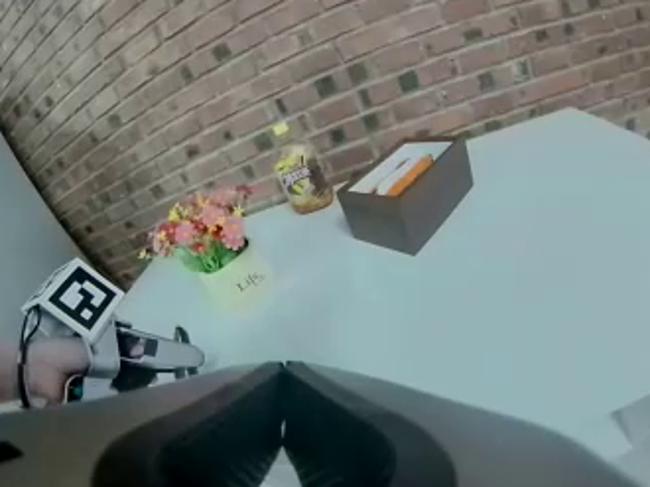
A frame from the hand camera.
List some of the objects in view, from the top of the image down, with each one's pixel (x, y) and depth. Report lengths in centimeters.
1. yellow-capped bottle: [300, 174]; 61.1 cm
2. dark brown box: [404, 223]; 38.0 cm

